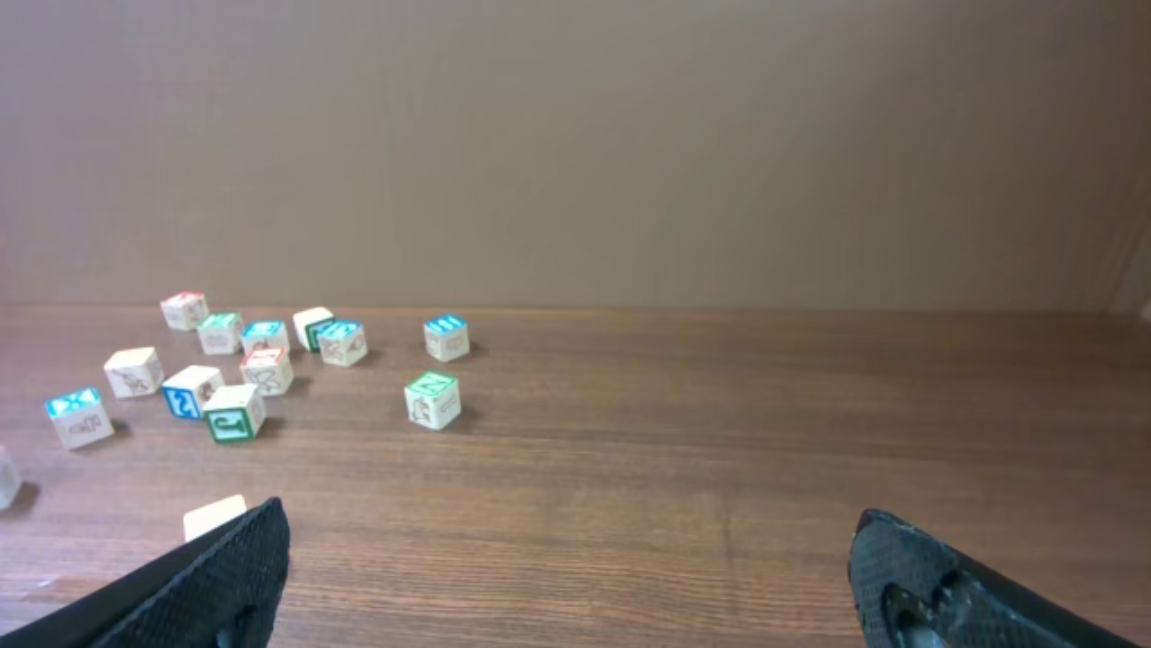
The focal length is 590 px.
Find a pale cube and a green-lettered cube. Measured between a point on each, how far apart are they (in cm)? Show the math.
Pale cube: at (434, 393), depth ≈ 42.4 cm
Green-lettered cube: at (234, 411), depth ≈ 41.7 cm
Difference in the image plane ≈ 14.3 cm
Depth difference = 42.4 − 41.7 = 0.7 cm
Straight-line distance = √(difference in the image plane² + depth difference²) = √(14.3² + 0.7²) = 14.3 cm
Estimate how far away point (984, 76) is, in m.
0.514
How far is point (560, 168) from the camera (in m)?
0.576
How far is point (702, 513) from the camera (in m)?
0.348
